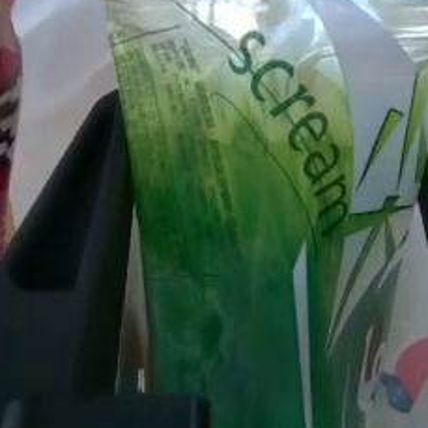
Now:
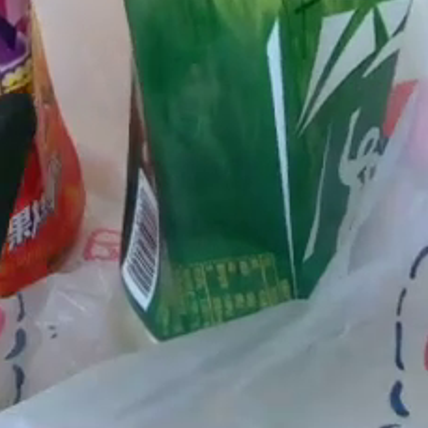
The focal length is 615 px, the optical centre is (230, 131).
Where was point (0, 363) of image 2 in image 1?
out of view
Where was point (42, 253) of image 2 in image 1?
out of view
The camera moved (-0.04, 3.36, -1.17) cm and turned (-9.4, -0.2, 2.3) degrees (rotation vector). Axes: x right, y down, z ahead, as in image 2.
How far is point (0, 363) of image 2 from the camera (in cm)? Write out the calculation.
In image 1: out of view, so can't triangulate
Estimated depth ≈ 17.7 cm
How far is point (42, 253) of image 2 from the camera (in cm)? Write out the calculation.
In image 1: out of view, so can't triangulate
Estimated depth ≈ 18.9 cm
